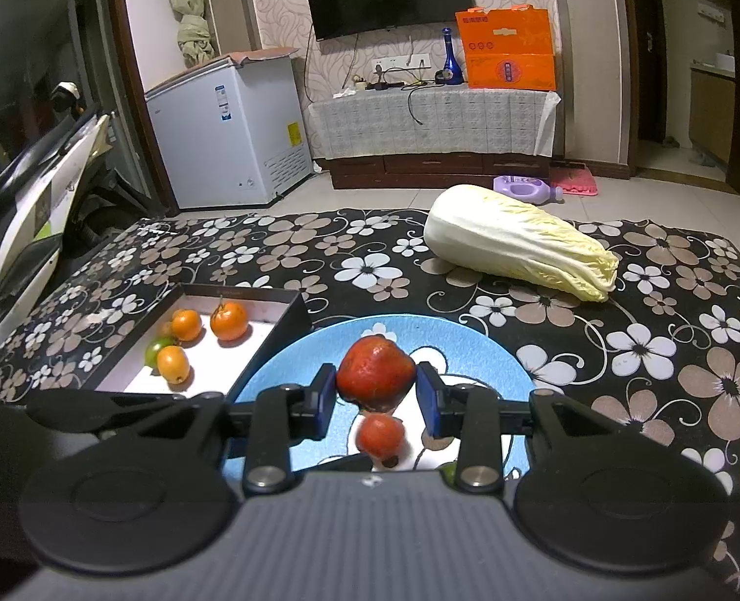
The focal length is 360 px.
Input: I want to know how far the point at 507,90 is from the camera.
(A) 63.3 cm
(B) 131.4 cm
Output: B
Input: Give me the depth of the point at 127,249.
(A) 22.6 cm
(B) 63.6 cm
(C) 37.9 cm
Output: B
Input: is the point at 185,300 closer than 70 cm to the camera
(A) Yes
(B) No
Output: A
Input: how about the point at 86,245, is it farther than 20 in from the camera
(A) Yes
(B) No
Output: A
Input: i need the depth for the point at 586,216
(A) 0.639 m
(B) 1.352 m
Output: B
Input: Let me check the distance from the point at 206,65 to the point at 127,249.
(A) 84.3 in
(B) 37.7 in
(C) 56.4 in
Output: C
